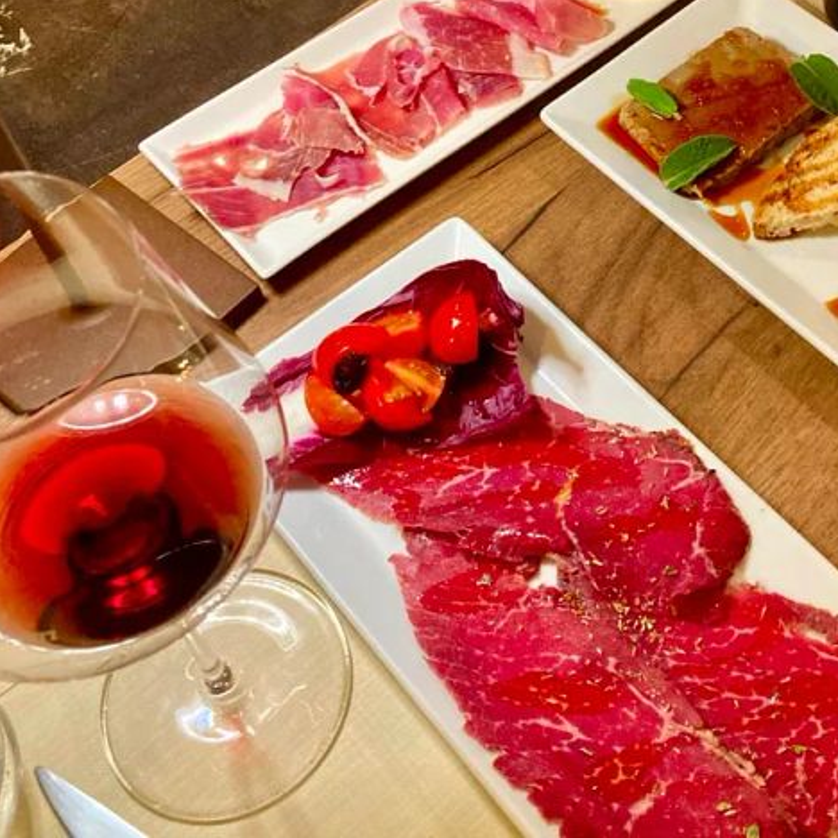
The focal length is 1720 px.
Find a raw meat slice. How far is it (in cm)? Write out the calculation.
Position in the image: (561, 504)
Edges: (299, 457), (747, 539)
Apparent size = √((747 − 299)² + (539 − 457)²) = 455 px
Actual size ≈ 15.7 cm
Depth = focal length × actual size ÷ apparent size = 1720 × 15.7 ÷ 455 = 59.3 cm
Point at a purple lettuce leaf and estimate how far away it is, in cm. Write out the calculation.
Position in the image: (468, 385)
Edges: (292, 446), (518, 332)
Apparent size = √((518 − 292)² + (446 − 332)²) = 253 px
Actual size ≈ 9.0 cm
Depth = focal length × actual size ÷ apparent size = 1720 × 9.0 ÷ 253 = 61.2 cm
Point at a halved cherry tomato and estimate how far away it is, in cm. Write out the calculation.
Position in the image: (401, 393)
Edges: (366, 405), (446, 380)
Apparent size = √((446 − 366)² + (405 − 380)²) = 84 px
Actual size ≈ 2.9 cm
Depth = focal length × actual size ÷ apparent size = 1720 × 2.9 ÷ 84 = 59.4 cm
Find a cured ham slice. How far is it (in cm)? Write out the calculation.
Position in the image: (280, 162)
Edges: (188, 196), (357, 133)
Apparent size = √((357 − 188)² + (196 − 133)²) = 180 px
Actual size ≈ 7.1 cm
Depth = focal length × actual size ÷ apparent size = 1720 × 7.1 ÷ 180 = 67.8 cm
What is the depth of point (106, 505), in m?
0.50
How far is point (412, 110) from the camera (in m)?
0.70
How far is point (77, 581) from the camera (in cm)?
49.6
